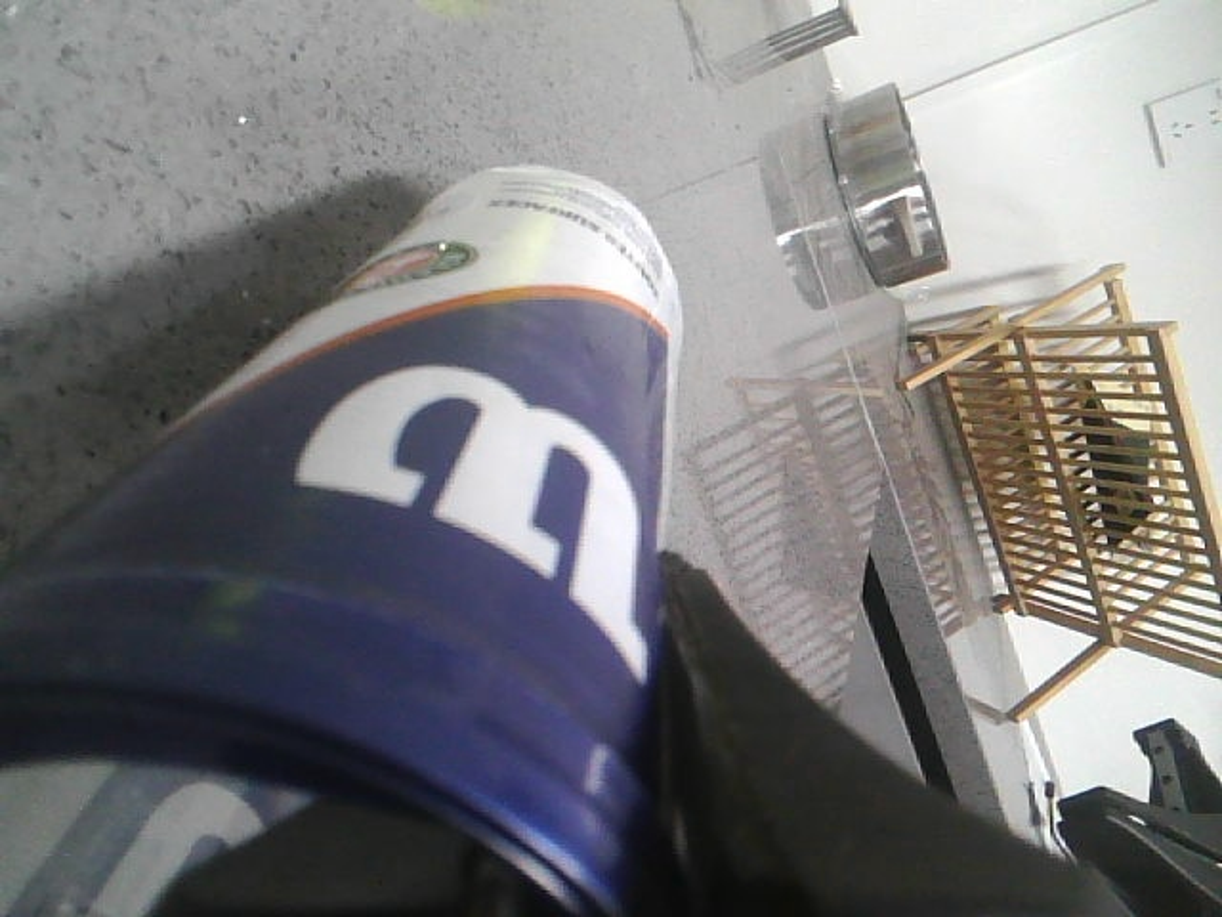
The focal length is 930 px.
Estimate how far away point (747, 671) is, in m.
0.090
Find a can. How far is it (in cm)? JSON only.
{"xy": [375, 581], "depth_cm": 8.1}
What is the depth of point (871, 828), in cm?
6.6
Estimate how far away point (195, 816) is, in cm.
10.2
